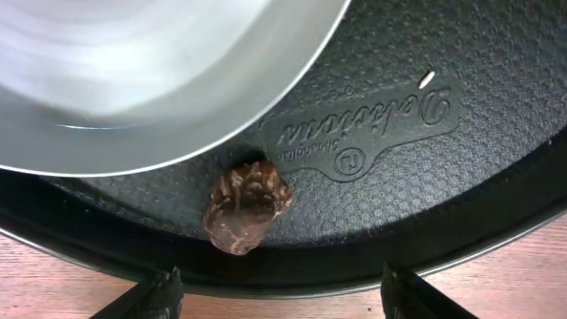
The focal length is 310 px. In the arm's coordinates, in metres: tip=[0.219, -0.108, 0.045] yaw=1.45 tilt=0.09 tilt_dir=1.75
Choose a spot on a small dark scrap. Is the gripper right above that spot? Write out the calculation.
Small dark scrap: pixel (252, 194)
Where the gripper would land: (275, 217)
Offset right in the image: about -0.009 m
Offset up in the image: about 0.008 m
Image right, in the arm's axes = (cos(yaw), sin(yaw)) = (cos(1.45), sin(1.45)) = (0.121, 0.993)
Image up, in the arm's axes = (-sin(yaw), cos(yaw)) = (-0.993, 0.121)
Move = offset right * image right + offset up * image up = -0.009 * (0.121, 0.993) + 0.008 * (-0.993, 0.121) = (-0.009, -0.008) m
Target = tip + move = (0.219, -0.108) + (-0.009, -0.008) = (0.210, -0.116) m
Length of the move = sqrt((-0.009)^2 + (-0.008)^2) = 0.012 m
Lined up (within 0.02 m)? 0.012 < 0.02, so yes
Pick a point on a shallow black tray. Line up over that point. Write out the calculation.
Shallow black tray: pixel (430, 170)
Where the gripper would land: (275, 217)
Offset right in the image: about 0.074 m
Offset up in the image: about 0.009 m
Image right, in the arm's axes = (cos(yaw), sin(yaw)) = (cos(1.45), sin(1.45)) = (0.121, 0.993)
Image up, in the arm's axes = (-sin(yaw), cos(yaw)) = (-0.993, 0.121)
Move = offset right * image right + offset up * image up = 0.074 * (0.121, 0.993) + 0.009 * (-0.993, 0.121) = (0.000, 0.075) m
Target = tip + move = (0.219, -0.108) + (0.000, 0.075) = (0.219, -0.033) m
Length of the move = sqrt(0.000^2 + 0.075^2) = 0.075 m
Lined up before the move (within 0.02 m)? 0.075 >= 0.02, so no
